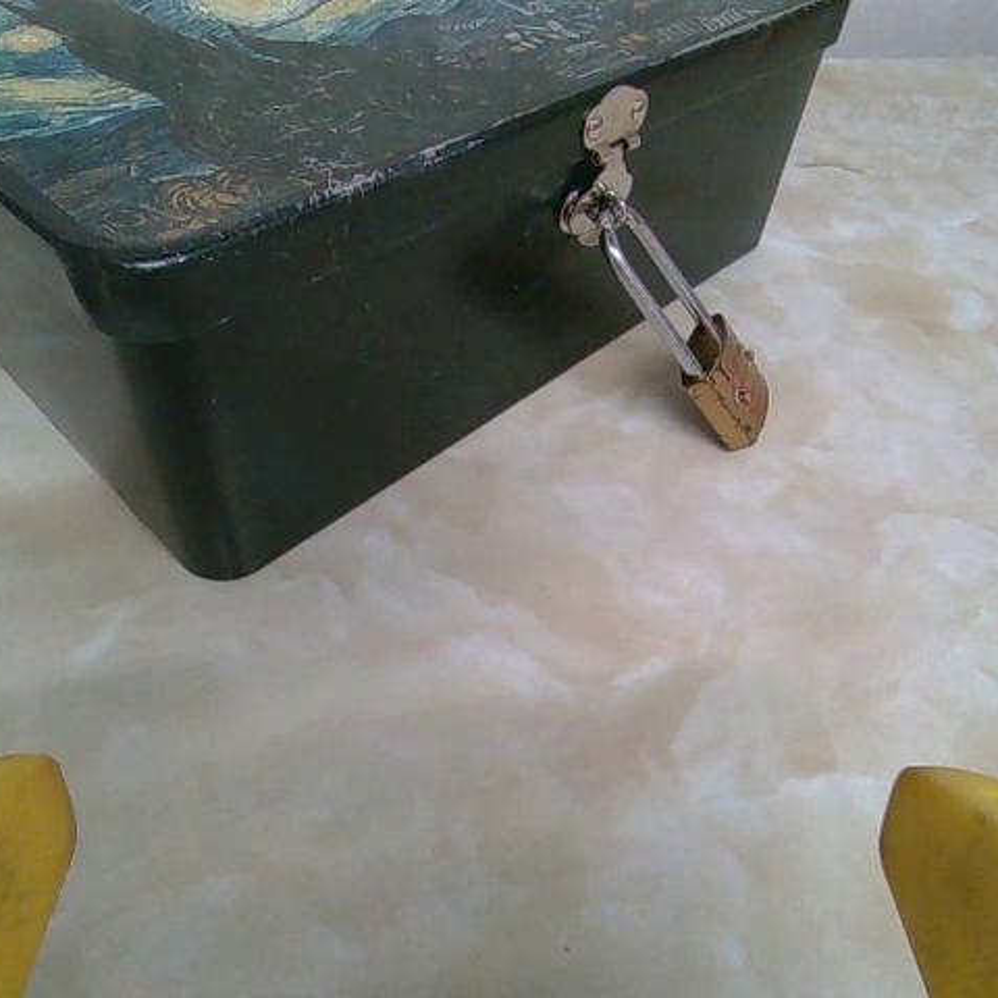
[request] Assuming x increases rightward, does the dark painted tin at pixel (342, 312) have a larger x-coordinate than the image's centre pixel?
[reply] No.
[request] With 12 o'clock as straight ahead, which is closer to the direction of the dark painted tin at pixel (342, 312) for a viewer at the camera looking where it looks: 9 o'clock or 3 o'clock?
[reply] 9 o'clock.
